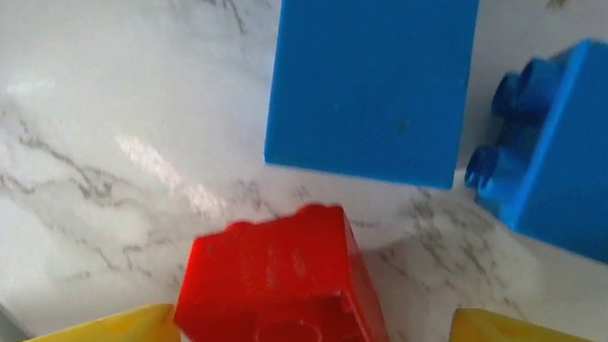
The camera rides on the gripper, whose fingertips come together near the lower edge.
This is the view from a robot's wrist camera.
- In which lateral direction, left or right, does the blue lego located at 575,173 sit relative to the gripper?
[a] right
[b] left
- a
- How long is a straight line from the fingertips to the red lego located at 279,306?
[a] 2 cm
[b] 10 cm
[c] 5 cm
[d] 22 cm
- a
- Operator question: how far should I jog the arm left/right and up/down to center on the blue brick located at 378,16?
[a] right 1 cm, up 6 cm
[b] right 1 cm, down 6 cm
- a
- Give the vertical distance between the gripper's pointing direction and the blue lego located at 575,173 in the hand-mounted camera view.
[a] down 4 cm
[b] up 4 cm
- b
